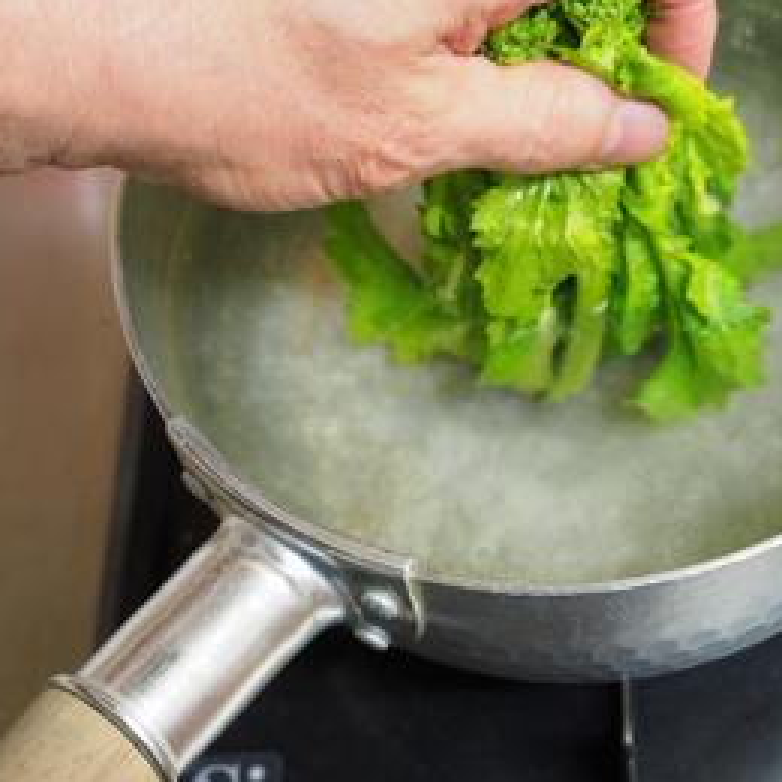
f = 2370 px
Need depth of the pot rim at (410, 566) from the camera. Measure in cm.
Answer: Approx. 49.9 cm
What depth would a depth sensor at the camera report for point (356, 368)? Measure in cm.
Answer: Approx. 63.4 cm
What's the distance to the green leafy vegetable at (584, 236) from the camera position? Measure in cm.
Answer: Approx. 57.2 cm
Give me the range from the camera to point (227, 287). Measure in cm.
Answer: Approx. 64.0 cm
